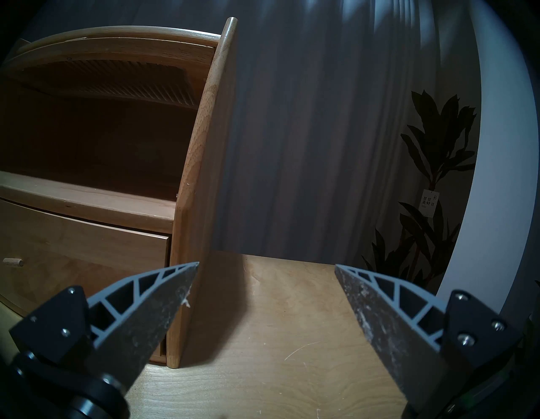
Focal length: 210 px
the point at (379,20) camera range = 40.0 inches
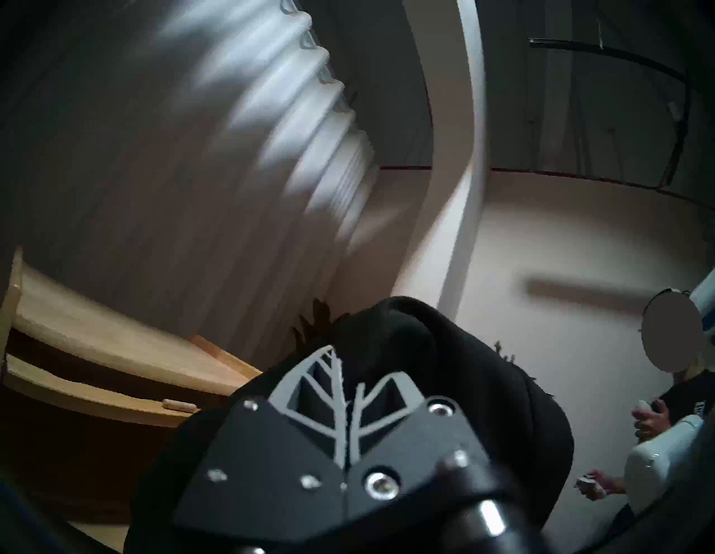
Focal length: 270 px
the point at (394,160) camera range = 111.1 inches
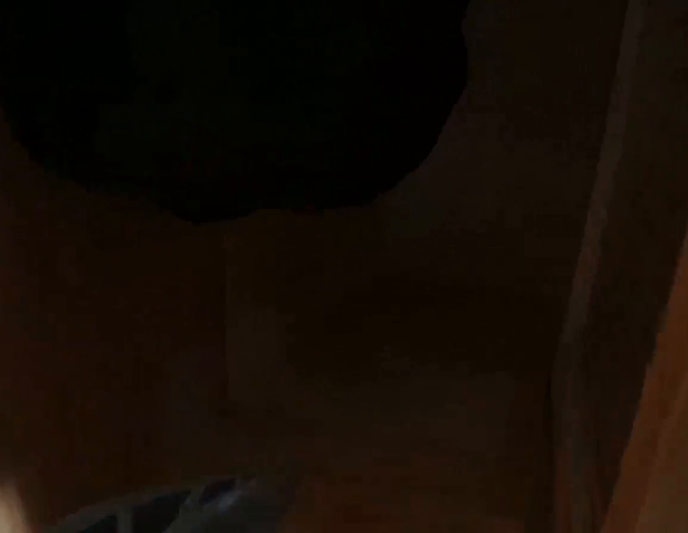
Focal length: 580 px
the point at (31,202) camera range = 6.3 inches
